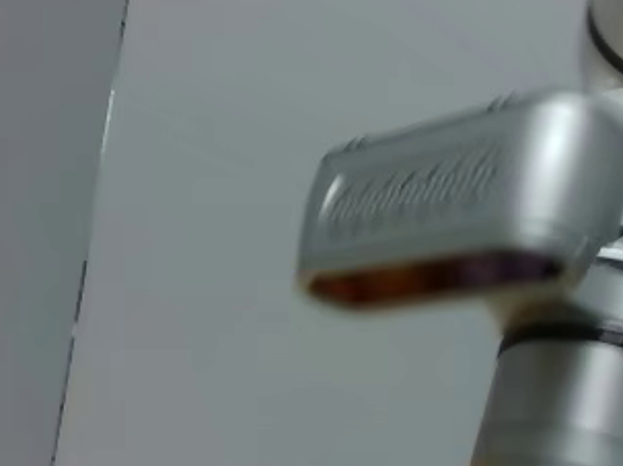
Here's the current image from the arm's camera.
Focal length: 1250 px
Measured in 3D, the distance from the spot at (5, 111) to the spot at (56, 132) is 7.1cm.
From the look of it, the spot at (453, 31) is 90.3cm from the camera.
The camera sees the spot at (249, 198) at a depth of 90.7cm.
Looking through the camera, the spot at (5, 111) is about 77.1cm away.
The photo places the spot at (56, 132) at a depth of 84.0cm.
